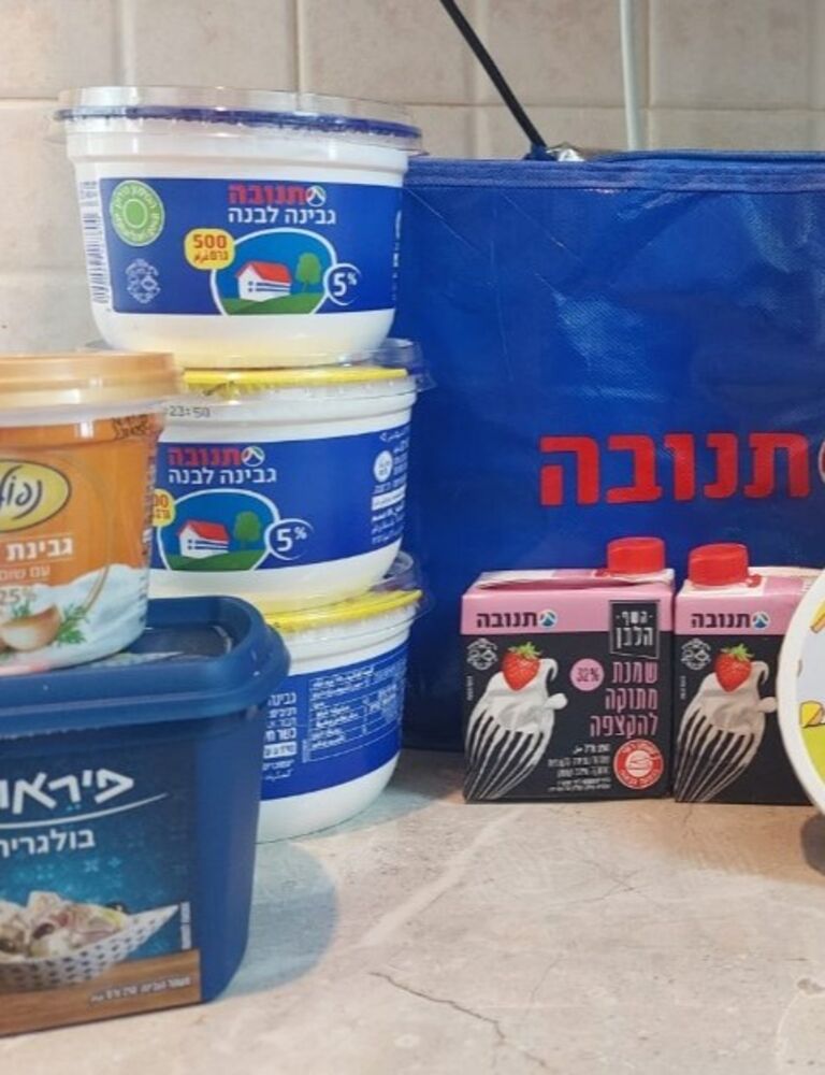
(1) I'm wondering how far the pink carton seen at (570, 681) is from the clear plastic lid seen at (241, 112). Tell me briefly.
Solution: It comes to 8.6 inches.
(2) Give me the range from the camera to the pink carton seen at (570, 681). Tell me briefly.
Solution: It's about 29.0 inches away.
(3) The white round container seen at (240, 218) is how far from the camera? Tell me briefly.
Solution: Maybe 27.3 inches.
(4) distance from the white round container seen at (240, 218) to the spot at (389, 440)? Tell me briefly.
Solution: Estimated: 3.6 inches.
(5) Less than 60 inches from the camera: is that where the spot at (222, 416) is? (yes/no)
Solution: Yes.
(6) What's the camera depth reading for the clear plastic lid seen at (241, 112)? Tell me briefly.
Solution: Roughly 27.1 inches.
